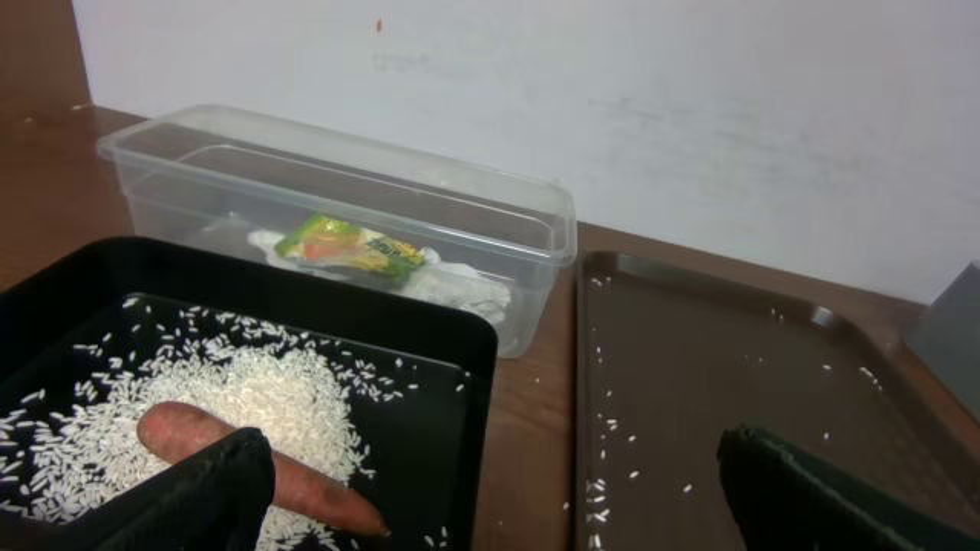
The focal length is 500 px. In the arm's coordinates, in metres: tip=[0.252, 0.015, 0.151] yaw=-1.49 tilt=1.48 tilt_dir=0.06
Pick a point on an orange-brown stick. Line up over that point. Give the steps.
Orange-brown stick: pixel (308, 489)
Where the gripper would land: below the picture
Offset right in the picture ≈ -0.055 m
Offset up in the picture ≈ 0.081 m
Picture right, in the arm's axes = (cos(yaw), sin(yaw)) = (cos(-1.49), sin(-1.49)) = (0.081, -0.997)
Picture up, in the arm's axes = (-sin(yaw), cos(yaw)) = (0.997, 0.081)
Move = offset right · picture right + offset up · picture up = -0.055 · (0.081, -0.997) + 0.081 · (0.997, 0.081) = (0.076, 0.061) m
Target = tip + move = (0.252, 0.015) + (0.076, 0.061) = (0.328, 0.076) m
Distance to move = √(0.076² + 0.061²) = 0.097 m
Lined up before the move (within 0.02 m)? 0.097 ≥ 0.02, so no
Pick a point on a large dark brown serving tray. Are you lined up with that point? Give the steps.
Large dark brown serving tray: pixel (720, 384)
Where the gripper would land: below the picture
Offset right in the picture ≈ 0.221 m
Offset up in the picture ≈ 0.228 m
Picture right, in the arm's axes = (cos(yaw), sin(yaw)) = (cos(-1.49), sin(-1.49)) = (0.081, -0.997)
Picture up, in the arm's axes = (-sin(yaw), cos(yaw)) = (0.997, 0.081)
Move = offset right · picture right + offset up · picture up = 0.221 · (0.081, -0.997) + 0.228 · (0.997, 0.081) = (0.245, -0.202) m
Target = tip + move = (0.252, 0.015) + (0.245, -0.202) = (0.497, -0.187) m
Distance to move = √(0.245² + (-0.202)²) = 0.318 m
Lined up (within 0.02 m)? 0.318 ≥ 0.02, so no
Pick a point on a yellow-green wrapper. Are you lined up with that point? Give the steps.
Yellow-green wrapper: pixel (349, 247)
Where the gripper would land: below the picture
Offset right in the picture ≈ -0.075 m
Offset up in the picture ≈ 0.225 m
Picture right, in the arm's axes = (cos(yaw), sin(yaw)) = (cos(-1.49), sin(-1.49)) = (0.081, -0.997)
Picture up, in the arm's axes = (-sin(yaw), cos(yaw)) = (0.997, 0.081)
Move = offset right · picture right + offset up · picture up = -0.075 · (0.081, -0.997) + 0.225 · (0.997, 0.081) = (0.218, 0.093) m
Target = tip + move = (0.252, 0.015) + (0.218, 0.093) = (0.470, 0.108) m
Distance to move = √(0.218² + 0.093²) = 0.237 m
Lined up (within 0.02 m)? 0.237 ≥ 0.02, so no
